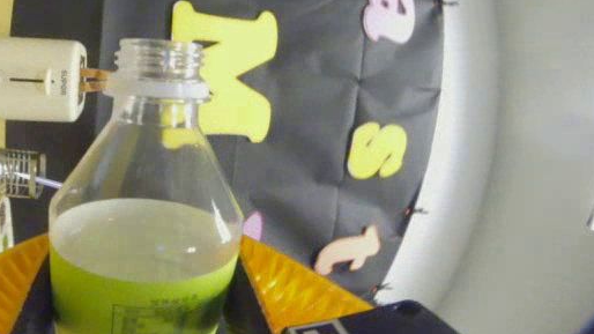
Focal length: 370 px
Measured from the camera, the farther of pixel (448, 66) and pixel (95, 321) is pixel (448, 66).
Pixel (69, 309) is at a depth of 10.0 cm.
The range from the camera to pixel (437, 96) is 130.2 cm.
The distance between the camera and pixel (31, 143) comes out to 63.9 cm.
